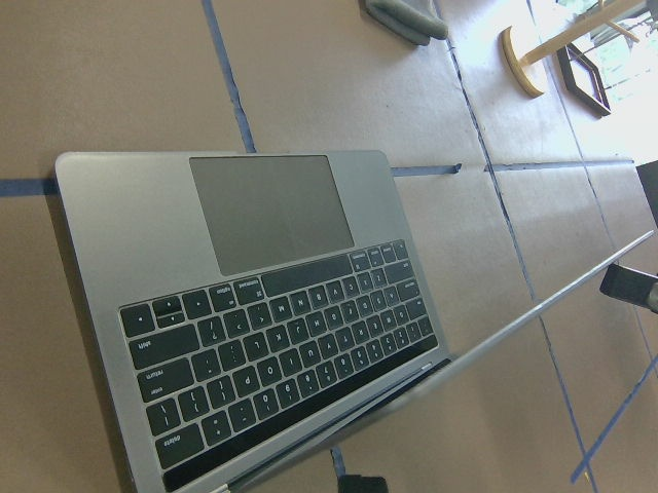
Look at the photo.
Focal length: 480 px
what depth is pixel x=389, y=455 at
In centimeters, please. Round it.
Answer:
39 centimeters
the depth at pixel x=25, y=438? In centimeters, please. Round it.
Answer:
23 centimeters
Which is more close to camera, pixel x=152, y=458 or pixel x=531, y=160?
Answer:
Pixel x=152, y=458
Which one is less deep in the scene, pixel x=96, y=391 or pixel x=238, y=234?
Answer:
Pixel x=96, y=391
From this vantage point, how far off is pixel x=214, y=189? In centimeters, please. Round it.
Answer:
33 centimeters
